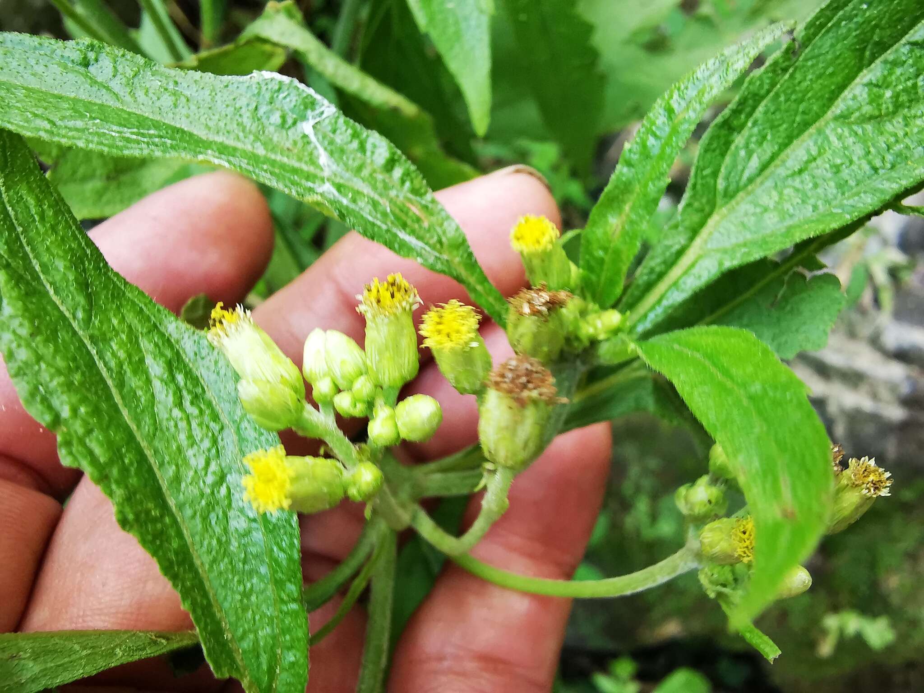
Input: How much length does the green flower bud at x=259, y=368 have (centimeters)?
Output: 1.8 centimeters
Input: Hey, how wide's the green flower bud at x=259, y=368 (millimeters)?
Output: 7 millimeters
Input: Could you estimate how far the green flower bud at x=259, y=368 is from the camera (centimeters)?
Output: 11.7 centimeters
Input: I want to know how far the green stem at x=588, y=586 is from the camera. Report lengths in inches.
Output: 5.1 inches
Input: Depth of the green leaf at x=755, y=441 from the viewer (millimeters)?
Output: 93 millimeters
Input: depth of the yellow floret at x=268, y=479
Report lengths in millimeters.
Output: 109 millimeters
